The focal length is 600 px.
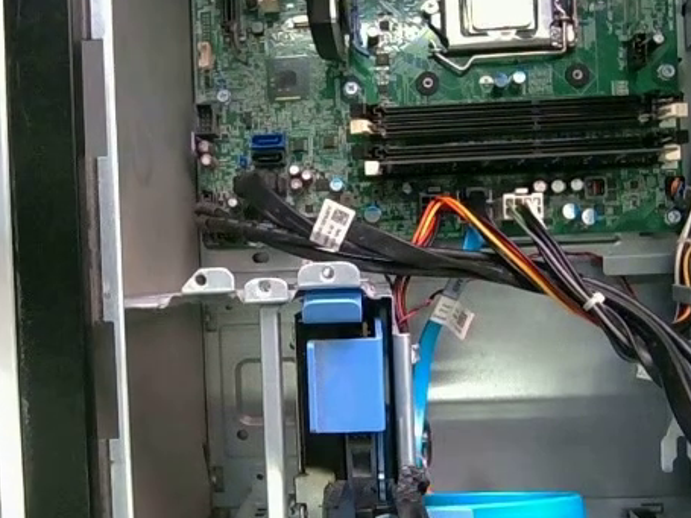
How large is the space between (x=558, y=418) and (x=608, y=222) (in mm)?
106

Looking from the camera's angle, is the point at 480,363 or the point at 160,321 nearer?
the point at 160,321

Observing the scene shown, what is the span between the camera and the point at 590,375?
0.318 metres

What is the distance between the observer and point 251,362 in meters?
0.323

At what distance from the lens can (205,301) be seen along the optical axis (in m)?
0.184

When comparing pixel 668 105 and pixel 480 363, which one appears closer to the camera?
pixel 668 105

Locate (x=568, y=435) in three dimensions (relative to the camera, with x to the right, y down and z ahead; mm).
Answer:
(119, 94, 318)

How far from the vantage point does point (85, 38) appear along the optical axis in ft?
0.525

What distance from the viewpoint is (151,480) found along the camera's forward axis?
229mm

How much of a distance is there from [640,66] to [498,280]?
138 mm

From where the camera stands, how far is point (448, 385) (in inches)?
12.67

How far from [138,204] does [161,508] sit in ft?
0.397

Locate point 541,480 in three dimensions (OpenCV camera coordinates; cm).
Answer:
(10.5, 11.8, 31.8)

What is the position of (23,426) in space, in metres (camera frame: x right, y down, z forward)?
(-0.084, 0.044, 0.154)

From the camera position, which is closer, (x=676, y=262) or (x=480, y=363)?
(x=676, y=262)

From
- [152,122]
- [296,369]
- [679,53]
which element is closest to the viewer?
[296,369]

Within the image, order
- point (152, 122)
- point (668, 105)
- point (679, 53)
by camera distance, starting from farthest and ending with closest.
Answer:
point (679, 53)
point (668, 105)
point (152, 122)

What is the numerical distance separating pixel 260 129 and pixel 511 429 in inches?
8.10

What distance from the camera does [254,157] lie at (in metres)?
0.306

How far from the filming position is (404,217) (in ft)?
1.000

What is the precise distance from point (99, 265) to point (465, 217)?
0.161 m

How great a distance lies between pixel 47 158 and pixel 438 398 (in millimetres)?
233

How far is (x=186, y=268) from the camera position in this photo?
0.934 ft
